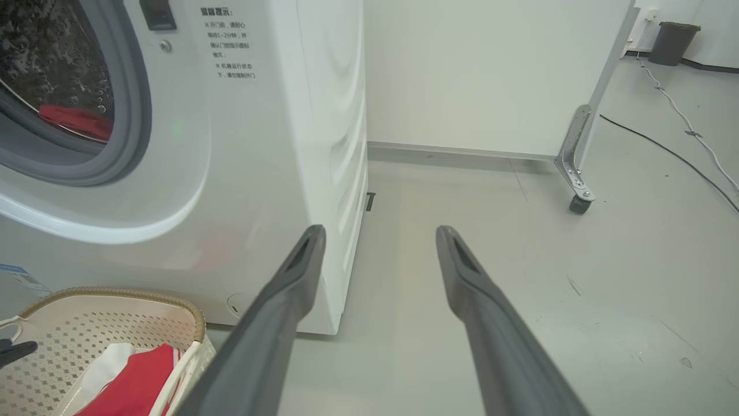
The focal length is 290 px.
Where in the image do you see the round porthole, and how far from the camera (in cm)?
(58, 87), 42.1 cm

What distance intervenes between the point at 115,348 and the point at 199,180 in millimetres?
373

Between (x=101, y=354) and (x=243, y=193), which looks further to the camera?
(x=101, y=354)

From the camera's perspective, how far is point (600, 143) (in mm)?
1007

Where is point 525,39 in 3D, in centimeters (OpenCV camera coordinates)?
(34.6, -36.5, 61.0)

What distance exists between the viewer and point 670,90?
4.914 feet

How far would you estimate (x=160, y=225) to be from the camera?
12.73 inches

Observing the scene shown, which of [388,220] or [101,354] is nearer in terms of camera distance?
[101,354]

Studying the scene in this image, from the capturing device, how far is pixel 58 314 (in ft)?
1.233

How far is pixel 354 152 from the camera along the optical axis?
1.656ft

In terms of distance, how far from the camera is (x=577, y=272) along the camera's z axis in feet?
1.887

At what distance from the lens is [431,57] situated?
66.5cm

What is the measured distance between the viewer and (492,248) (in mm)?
626

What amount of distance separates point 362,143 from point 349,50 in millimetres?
218

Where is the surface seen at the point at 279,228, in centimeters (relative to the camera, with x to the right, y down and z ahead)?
(-9.0, 2.3, 29.5)

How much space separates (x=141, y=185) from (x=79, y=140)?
0.146 m

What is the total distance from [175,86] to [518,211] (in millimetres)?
740

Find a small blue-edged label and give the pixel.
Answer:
[16, 274]

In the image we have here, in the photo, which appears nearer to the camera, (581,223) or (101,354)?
(101,354)
